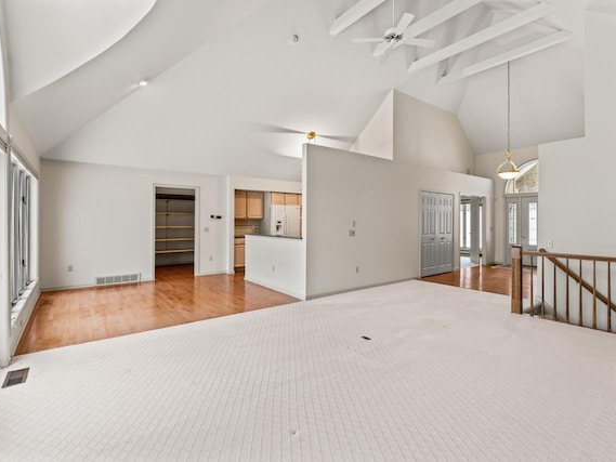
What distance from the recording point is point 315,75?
5.71 metres

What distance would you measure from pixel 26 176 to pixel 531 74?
965 centimetres

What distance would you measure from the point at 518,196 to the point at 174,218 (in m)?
9.68

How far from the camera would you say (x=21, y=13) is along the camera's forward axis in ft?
8.10

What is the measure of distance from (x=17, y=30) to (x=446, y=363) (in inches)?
177

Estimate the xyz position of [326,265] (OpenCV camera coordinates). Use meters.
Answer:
(0.31, 0.58, 5.36)

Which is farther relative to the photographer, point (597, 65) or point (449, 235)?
point (449, 235)

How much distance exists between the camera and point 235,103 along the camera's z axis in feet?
18.5

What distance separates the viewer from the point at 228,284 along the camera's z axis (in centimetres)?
643

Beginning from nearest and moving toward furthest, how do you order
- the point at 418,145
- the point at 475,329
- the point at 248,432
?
1. the point at 248,432
2. the point at 475,329
3. the point at 418,145

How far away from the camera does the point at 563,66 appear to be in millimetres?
6387

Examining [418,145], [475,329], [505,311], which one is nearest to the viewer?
[475,329]

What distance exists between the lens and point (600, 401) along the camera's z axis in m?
2.20

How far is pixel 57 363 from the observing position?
2858 mm

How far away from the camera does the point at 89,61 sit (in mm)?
2934

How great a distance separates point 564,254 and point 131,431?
4873 mm

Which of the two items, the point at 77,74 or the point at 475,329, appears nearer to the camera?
the point at 77,74

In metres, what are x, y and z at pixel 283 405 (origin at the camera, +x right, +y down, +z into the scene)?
(-0.17, 1.21, 2.20)

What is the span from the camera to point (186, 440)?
1.85 meters

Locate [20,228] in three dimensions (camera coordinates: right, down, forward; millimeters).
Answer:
(-3802, -29, 4260)

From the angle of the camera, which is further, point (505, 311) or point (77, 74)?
point (505, 311)

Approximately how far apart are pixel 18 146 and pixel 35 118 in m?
0.48

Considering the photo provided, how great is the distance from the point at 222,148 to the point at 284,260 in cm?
281
